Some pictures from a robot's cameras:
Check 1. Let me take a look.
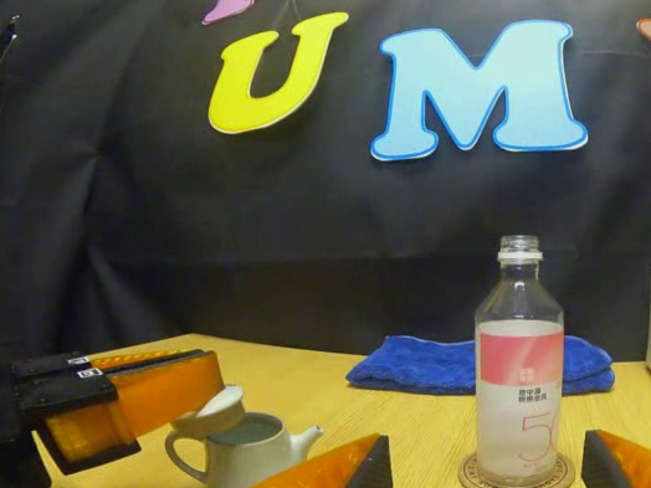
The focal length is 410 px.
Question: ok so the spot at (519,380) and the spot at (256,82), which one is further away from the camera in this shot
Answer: It's the spot at (256,82).

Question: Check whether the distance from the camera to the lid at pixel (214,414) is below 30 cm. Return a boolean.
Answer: True

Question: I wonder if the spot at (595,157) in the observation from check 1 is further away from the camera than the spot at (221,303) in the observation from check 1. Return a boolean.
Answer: False

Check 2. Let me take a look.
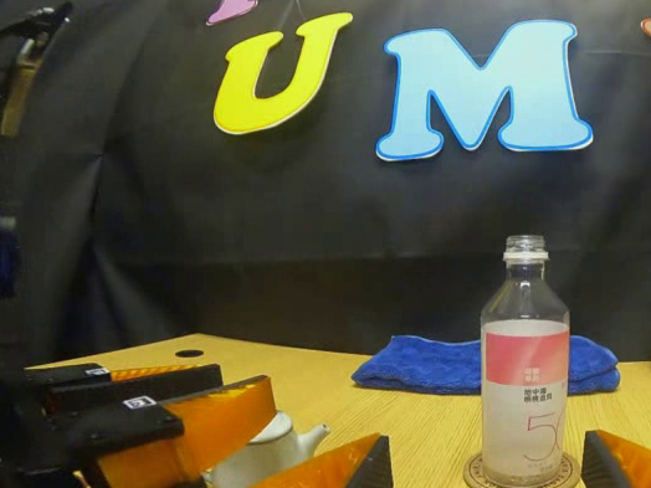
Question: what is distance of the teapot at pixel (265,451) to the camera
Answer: Somewhere near 21.3 cm.

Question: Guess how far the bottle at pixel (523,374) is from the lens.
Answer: It's roughly 20.6 cm from the lens.

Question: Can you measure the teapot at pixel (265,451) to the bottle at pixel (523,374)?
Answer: approx 17.1 cm

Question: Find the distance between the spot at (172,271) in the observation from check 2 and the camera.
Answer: Maybe 95.7 cm.

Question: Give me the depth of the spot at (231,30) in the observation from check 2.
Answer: About 91.6 cm from the camera.

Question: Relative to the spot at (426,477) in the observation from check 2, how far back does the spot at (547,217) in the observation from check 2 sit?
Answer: Just about 28.2 cm.

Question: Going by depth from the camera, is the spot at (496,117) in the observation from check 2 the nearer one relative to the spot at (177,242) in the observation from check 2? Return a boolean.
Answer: True

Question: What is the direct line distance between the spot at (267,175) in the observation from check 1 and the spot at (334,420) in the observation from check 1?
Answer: approx 55.9 cm

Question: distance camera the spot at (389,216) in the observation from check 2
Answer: Close to 67.3 cm.

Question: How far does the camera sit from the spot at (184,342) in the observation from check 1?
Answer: Around 86.4 cm.

